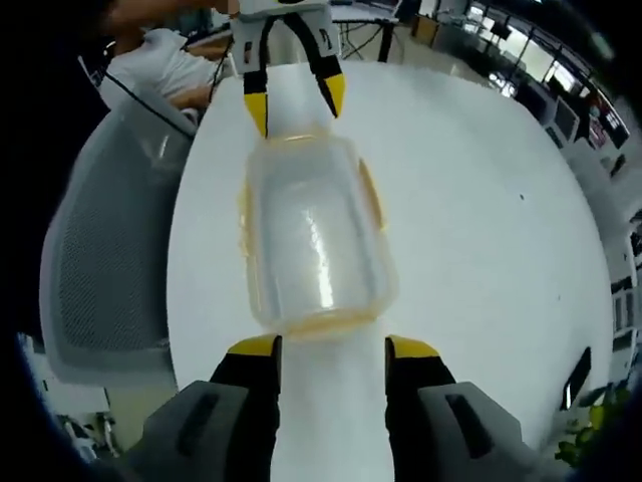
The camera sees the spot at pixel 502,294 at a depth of 20.6 cm.
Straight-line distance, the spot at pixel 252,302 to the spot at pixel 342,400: 13.7 cm.
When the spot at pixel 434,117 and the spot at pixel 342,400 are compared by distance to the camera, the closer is the spot at pixel 342,400.
